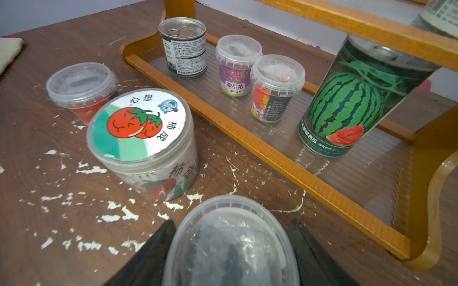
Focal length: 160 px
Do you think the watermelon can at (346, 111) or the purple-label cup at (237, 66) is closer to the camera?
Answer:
The watermelon can.
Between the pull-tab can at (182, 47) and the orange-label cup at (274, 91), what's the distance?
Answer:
Approx. 16.0 centimeters.
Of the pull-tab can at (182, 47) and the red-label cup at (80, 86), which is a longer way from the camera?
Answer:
The pull-tab can.
